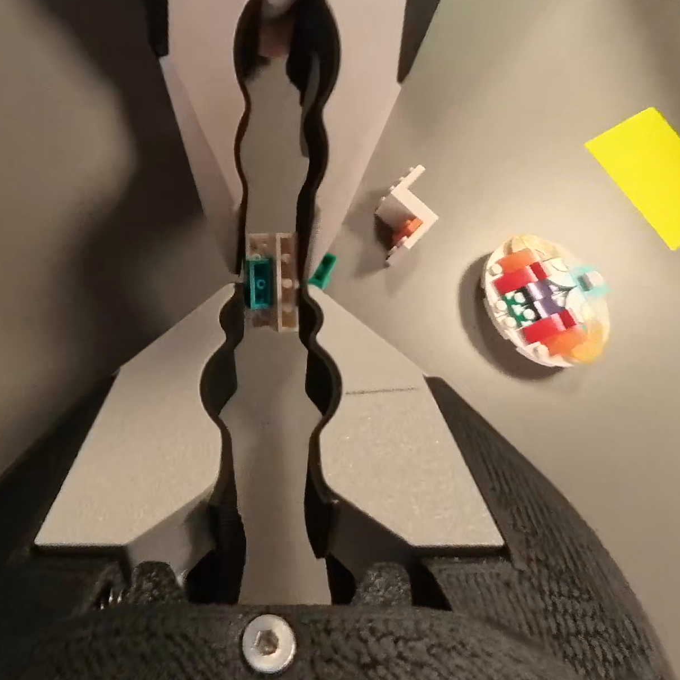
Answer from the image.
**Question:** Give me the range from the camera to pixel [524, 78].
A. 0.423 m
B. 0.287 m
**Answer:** B.

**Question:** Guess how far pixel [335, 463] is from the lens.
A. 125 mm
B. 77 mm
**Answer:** B.

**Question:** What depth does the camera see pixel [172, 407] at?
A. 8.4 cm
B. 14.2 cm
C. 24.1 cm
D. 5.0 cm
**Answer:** A.

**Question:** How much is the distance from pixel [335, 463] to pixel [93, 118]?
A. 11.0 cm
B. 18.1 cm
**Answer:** B.

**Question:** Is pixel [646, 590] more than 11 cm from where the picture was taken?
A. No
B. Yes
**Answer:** B.

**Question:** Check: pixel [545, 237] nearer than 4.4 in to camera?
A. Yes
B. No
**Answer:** B.

